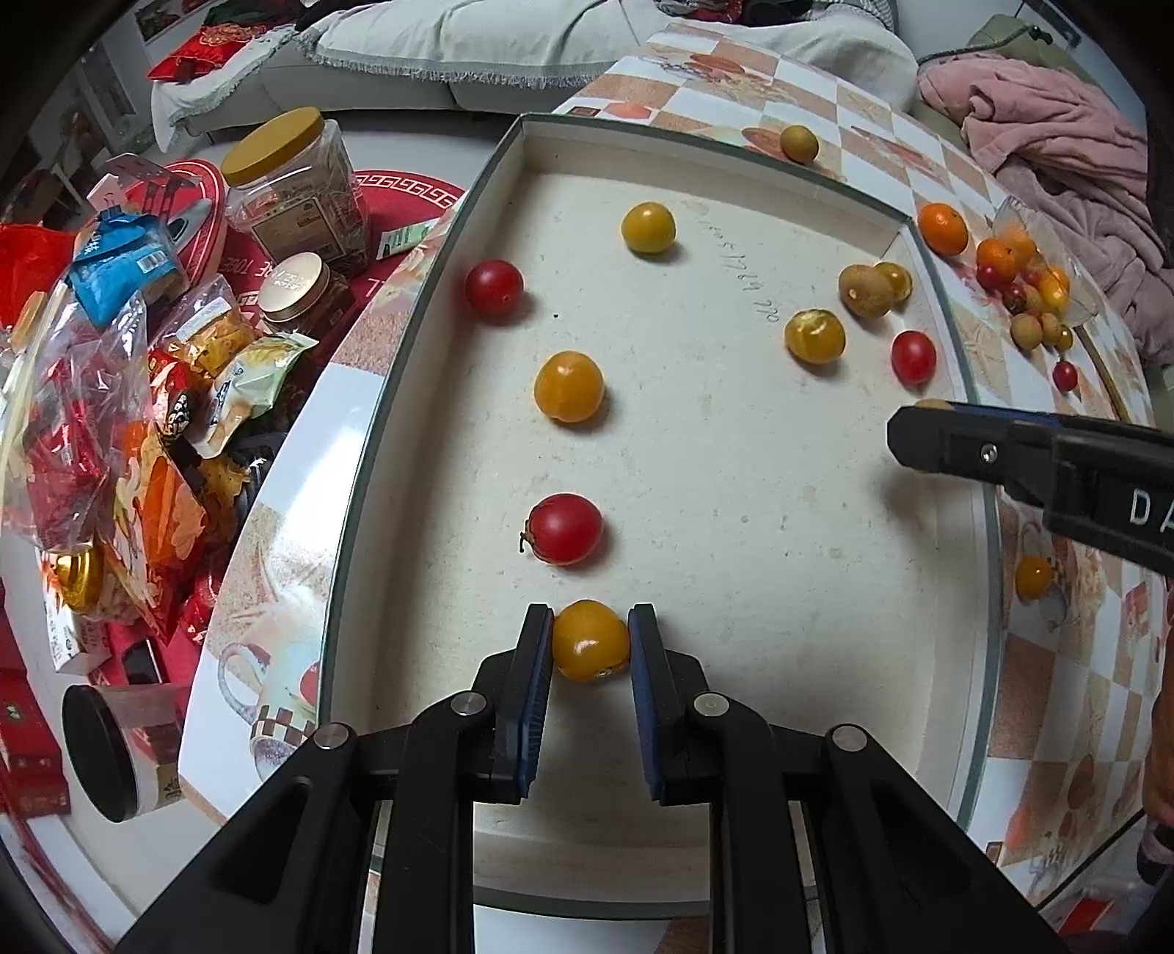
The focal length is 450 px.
Tell me the width of the red tomato @ x=564, y=528 in the real world. Answer: approx. 2 cm
How much distance separates the camera from the jar @ x=303, y=296? Answer: approx. 30 cm
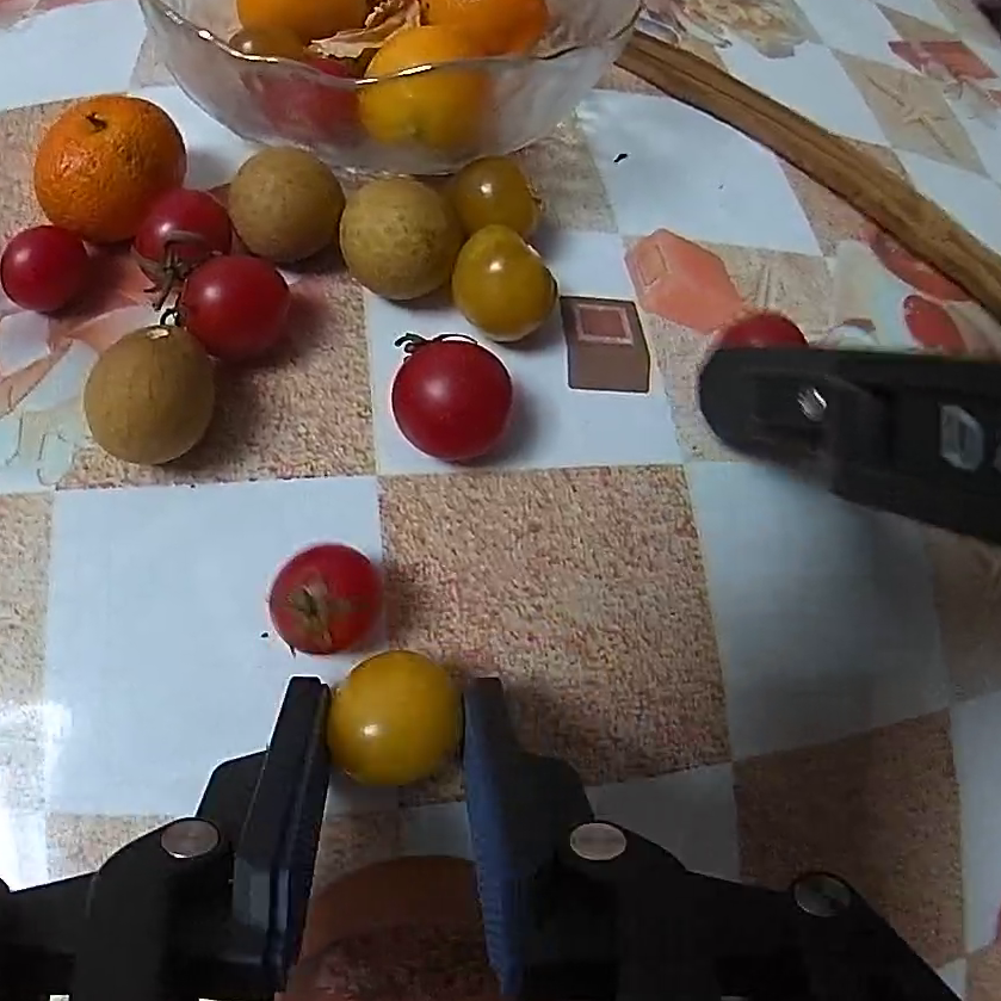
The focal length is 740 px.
Tell me the width of the red cherry tomato @ x=451, y=399 in the real world. Answer: approx. 2 cm
How much distance separates the camera from the red cherry tomato @ x=451, y=399? Answer: approx. 13 cm
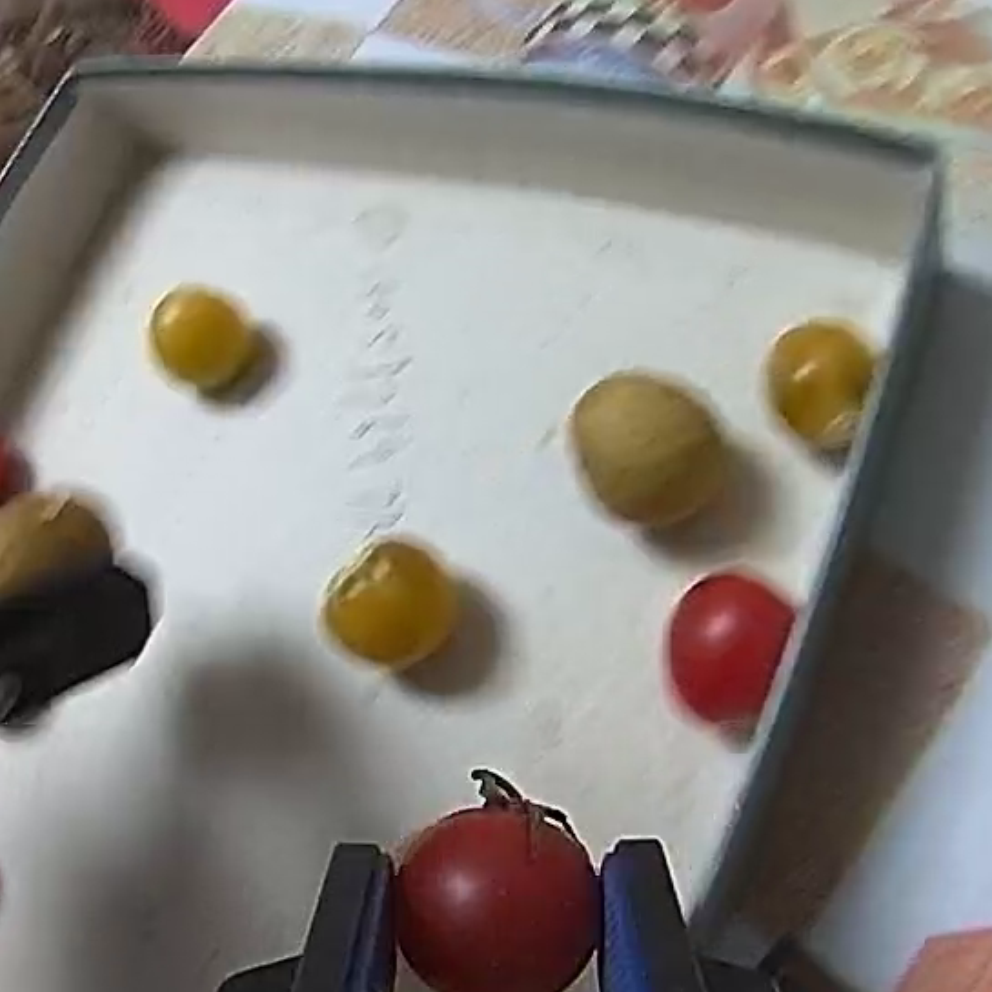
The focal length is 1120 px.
Tell me the width of the dark red tomato @ x=734, y=625 in the real world. Answer: approx. 2 cm
How much distance separates the camera from the dark red tomato @ x=734, y=625? Answer: approx. 17 cm
